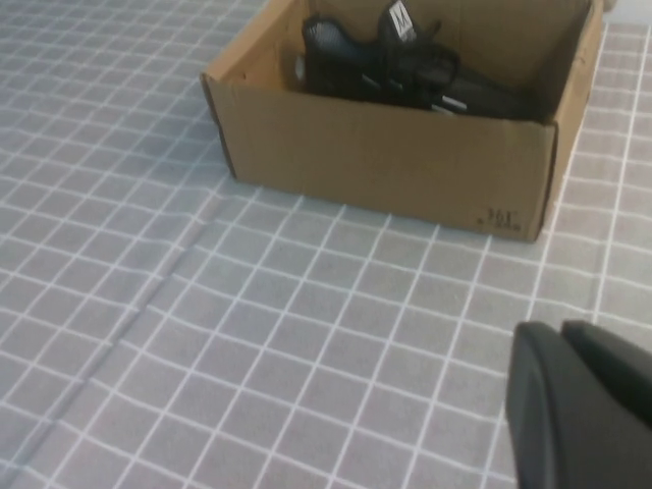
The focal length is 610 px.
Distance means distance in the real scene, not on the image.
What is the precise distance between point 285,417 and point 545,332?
37.8 cm

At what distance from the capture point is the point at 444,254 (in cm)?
55.3

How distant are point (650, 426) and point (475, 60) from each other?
2.091ft

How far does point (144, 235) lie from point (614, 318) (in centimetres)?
43.7

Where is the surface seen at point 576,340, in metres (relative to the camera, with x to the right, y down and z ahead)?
(0.044, 0.015, 0.106)

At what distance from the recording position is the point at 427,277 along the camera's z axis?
0.537 metres

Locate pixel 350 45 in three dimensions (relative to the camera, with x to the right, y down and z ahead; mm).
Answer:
(36, -222, 661)

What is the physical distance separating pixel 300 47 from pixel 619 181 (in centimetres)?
37.1

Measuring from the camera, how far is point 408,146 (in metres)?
0.518

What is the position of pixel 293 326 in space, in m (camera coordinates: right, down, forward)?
(-0.020, 0.063, 0.520)

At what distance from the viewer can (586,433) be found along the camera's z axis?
7.6 centimetres

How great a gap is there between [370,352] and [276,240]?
160 millimetres

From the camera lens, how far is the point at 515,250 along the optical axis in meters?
0.544

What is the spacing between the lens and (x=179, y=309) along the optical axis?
549mm

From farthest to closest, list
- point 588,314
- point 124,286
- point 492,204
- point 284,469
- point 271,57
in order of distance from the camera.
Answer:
point 271,57 → point 124,286 → point 492,204 → point 588,314 → point 284,469

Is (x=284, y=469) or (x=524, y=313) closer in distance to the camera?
(x=284, y=469)

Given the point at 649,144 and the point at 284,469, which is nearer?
the point at 284,469

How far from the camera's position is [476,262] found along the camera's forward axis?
54.1 cm

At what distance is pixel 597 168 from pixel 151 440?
0.475 m

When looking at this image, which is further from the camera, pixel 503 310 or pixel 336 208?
pixel 336 208

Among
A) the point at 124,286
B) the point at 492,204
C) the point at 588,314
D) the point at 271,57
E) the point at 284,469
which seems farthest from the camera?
the point at 271,57

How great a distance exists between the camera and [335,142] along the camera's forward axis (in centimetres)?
55.0

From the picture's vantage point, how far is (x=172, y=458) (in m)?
0.454
